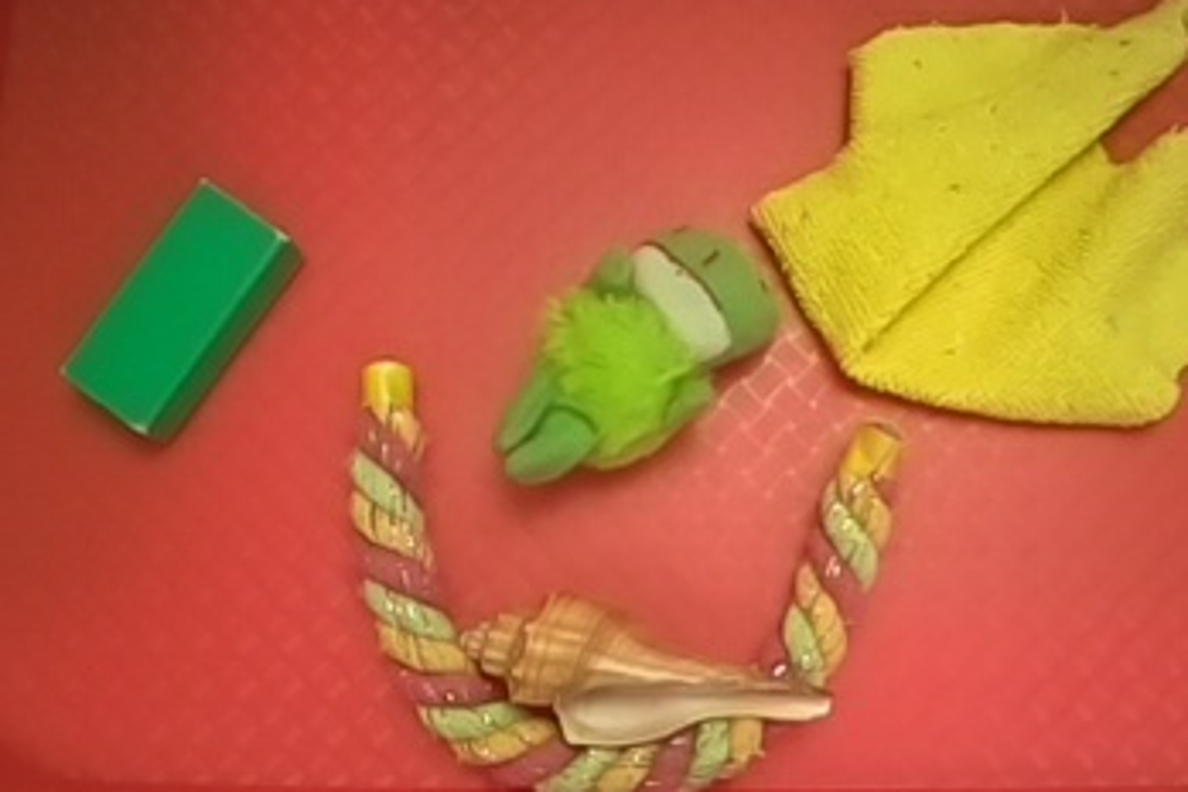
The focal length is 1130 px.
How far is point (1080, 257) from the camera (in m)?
0.275
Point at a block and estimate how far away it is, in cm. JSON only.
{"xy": [223, 264], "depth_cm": 26.8}
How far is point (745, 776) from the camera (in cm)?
27.1
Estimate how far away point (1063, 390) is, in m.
0.276
